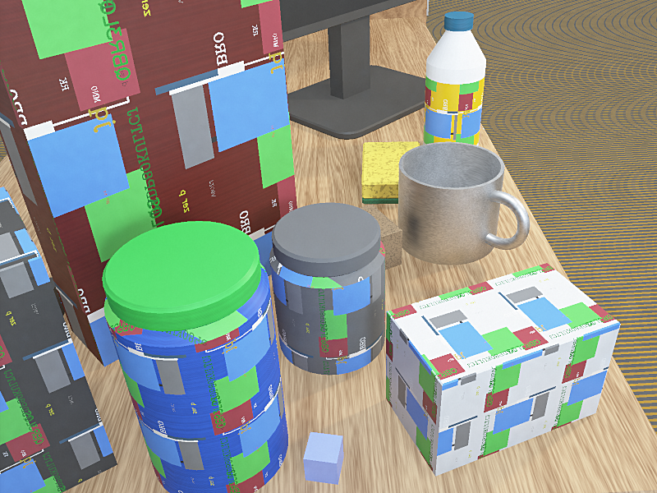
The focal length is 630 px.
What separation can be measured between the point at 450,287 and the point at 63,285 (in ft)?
1.005

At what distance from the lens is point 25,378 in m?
0.338

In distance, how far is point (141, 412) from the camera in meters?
0.342

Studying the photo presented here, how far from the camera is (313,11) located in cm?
76.7

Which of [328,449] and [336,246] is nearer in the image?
[328,449]

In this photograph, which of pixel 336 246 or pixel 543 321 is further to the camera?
pixel 336 246

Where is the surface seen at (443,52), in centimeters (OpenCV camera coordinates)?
(12.2, -20.5, 67.0)

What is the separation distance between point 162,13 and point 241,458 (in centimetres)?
27.5

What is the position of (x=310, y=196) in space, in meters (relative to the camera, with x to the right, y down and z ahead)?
(-0.020, -0.053, 0.677)

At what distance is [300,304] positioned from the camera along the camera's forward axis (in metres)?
0.421

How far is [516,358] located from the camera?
0.355 m

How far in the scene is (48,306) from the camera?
32.6 cm

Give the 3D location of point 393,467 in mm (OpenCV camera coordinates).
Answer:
(40, 137, 393)

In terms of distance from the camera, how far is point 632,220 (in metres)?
1.739

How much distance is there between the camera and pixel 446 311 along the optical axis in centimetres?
39.1

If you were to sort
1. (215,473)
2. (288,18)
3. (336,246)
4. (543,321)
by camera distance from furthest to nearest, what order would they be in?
(288,18), (336,246), (543,321), (215,473)

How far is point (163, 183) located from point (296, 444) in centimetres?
20.1

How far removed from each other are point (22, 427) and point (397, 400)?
0.735 ft

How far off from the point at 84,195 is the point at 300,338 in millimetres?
171

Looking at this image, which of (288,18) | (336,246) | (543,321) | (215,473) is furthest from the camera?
(288,18)

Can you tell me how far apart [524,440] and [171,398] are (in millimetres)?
224

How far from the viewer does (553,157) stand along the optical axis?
207.1 centimetres
